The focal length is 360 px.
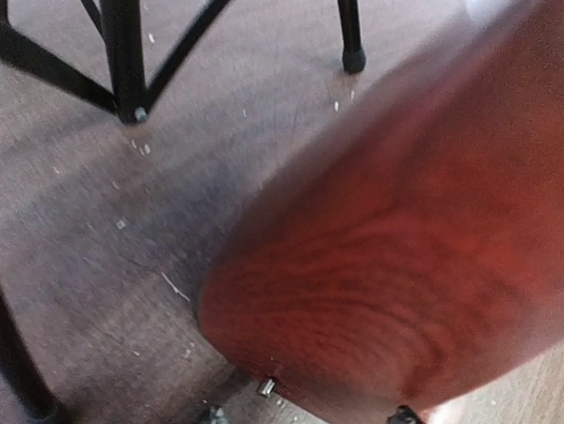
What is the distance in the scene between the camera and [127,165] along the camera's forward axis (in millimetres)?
189

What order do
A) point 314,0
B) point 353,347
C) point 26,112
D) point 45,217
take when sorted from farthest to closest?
point 314,0, point 26,112, point 45,217, point 353,347

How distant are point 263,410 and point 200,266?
7.4 cm

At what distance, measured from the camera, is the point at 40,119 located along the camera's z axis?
0.632 ft

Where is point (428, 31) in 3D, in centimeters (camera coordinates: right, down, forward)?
(16.0, -20.6, 34.9)

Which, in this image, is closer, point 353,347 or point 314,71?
point 353,347

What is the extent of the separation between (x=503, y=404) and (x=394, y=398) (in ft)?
0.410

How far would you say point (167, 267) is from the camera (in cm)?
16.6

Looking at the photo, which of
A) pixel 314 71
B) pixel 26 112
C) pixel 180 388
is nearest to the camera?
pixel 180 388

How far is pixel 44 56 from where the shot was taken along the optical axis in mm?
97

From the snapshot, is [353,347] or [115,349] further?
[115,349]

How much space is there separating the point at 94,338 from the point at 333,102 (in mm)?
208

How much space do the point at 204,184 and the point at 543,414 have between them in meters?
0.250

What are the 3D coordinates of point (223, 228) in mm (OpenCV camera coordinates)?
(-30, 8, 182)

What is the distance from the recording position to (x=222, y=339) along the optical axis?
0.140 metres

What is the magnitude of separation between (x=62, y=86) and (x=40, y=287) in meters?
0.095

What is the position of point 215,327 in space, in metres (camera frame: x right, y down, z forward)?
(-0.027, 0.045, 0.137)

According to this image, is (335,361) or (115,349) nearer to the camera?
(335,361)

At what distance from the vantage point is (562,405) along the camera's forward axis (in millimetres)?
164

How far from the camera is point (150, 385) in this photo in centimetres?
13.7

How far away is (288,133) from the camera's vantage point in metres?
0.222

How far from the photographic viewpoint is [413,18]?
357 mm

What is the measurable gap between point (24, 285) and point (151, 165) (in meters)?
0.094
